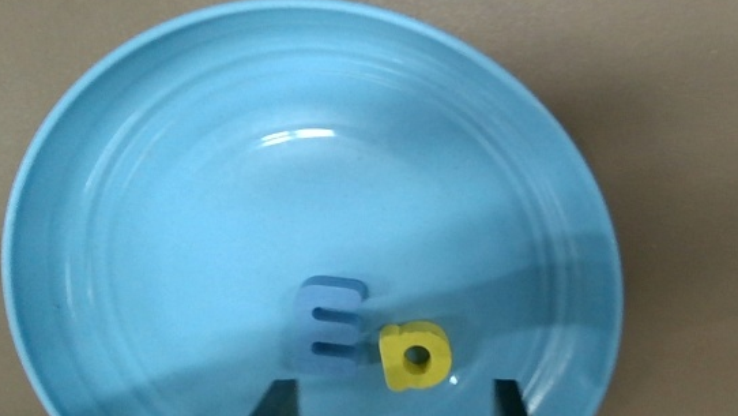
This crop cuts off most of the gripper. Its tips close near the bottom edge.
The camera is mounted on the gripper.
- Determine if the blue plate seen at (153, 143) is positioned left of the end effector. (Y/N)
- Y
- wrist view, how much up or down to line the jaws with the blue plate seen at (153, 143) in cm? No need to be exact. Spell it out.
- Up by eight centimetres
